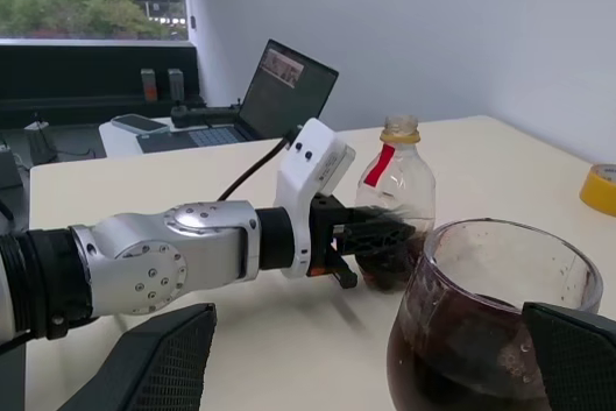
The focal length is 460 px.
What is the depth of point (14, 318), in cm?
25.4
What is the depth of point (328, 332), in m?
0.356
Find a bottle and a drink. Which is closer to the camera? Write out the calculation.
Bottle: pixel (396, 183), depth ≈ 35.7 cm
Drink: pixel (466, 408), depth ≈ 15.9 cm
Comparison: 15.9 < 35.7
Answer: drink
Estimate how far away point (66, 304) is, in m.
0.266
